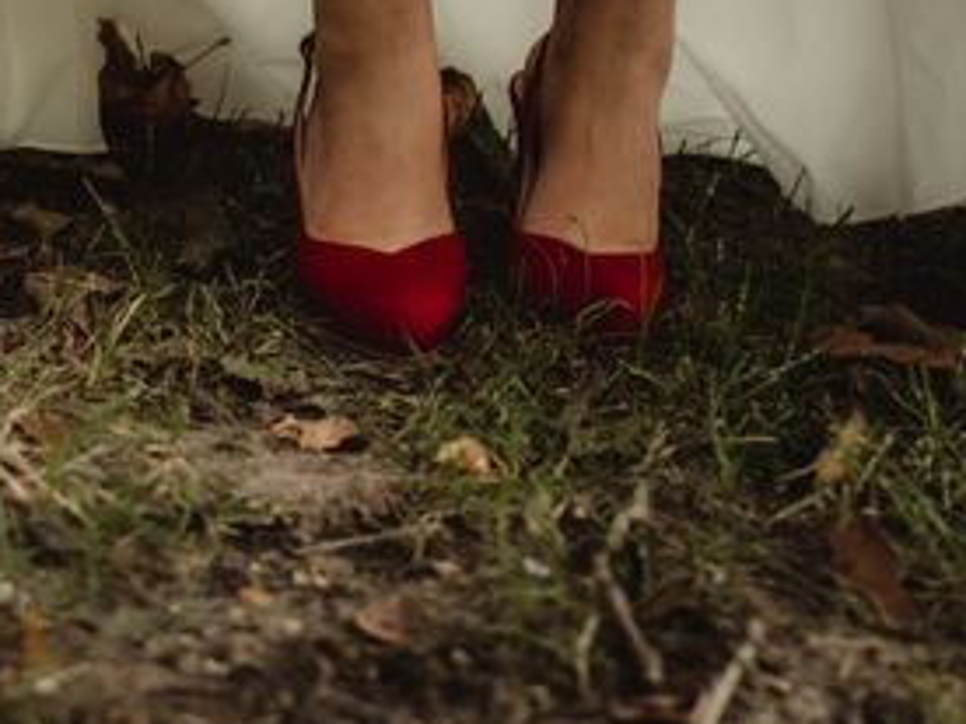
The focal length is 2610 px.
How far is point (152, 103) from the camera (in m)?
1.68
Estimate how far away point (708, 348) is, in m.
1.44
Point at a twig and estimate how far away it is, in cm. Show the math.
Location: (631, 627)
Edges: (600, 557), (663, 690)
Apparent span = sqrt((663 - 600)**2 + (690 - 557)**2) = 147 px
Real span ~ 6.7 cm
Distance from the camera = focal length * real span / apparent span = 2610 * 6.7 / 147 = 119.0 cm
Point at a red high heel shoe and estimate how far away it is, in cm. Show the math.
Location: (379, 274)
Edges: (302, 43), (428, 344)
Apparent span = sqrt((428 - 302)**2 + (344 - 43)**2) = 326 px
Real span ~ 18.0 cm
Distance from the camera = focal length * real span / apparent span = 2610 * 18.0 / 326 = 144.1 cm
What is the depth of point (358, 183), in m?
1.45
